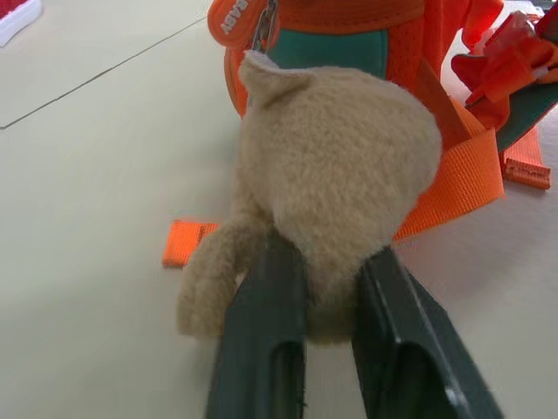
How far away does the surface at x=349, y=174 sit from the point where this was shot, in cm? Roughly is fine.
Roughly 7 centimetres
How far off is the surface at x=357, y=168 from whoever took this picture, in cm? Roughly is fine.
Roughly 7 centimetres
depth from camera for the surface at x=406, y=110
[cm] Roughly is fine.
Roughly 8 centimetres
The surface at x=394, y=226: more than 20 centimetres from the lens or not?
No
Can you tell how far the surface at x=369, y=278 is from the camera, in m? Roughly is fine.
Roughly 0.07 metres
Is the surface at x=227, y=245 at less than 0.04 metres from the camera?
No
